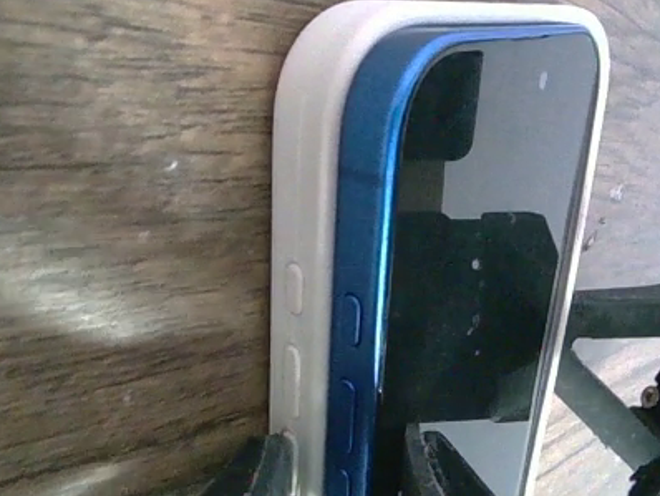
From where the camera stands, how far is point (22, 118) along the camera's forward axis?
61 mm

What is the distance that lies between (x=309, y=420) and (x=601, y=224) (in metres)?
0.122

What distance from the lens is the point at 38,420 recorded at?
0.234ft

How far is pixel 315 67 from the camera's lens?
0.077 m

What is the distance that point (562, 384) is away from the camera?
160mm

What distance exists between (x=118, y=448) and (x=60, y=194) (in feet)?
0.110

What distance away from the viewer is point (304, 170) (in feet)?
0.261

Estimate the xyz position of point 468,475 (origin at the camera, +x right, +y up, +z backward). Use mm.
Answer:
(16, -27, -76)

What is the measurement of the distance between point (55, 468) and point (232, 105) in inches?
1.84

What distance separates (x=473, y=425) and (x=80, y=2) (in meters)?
0.089

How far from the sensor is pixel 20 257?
65mm

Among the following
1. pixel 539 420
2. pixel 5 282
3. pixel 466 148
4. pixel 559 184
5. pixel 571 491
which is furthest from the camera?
pixel 571 491

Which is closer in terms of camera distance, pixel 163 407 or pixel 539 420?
pixel 163 407

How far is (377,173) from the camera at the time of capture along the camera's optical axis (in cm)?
7.5

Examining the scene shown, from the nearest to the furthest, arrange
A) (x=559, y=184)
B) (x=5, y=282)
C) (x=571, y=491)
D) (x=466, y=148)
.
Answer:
(x=5, y=282), (x=466, y=148), (x=559, y=184), (x=571, y=491)

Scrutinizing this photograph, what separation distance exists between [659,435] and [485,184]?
118 millimetres

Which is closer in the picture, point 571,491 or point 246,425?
point 246,425

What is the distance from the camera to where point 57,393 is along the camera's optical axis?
0.072 meters

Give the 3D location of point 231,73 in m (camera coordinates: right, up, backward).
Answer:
(-0.012, 0.020, -0.076)

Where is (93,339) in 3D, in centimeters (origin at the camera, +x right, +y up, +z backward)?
(-2.7, -1.0, -7.3)

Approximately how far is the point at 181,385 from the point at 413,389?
3.2 cm

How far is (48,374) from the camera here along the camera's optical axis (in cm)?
7.1
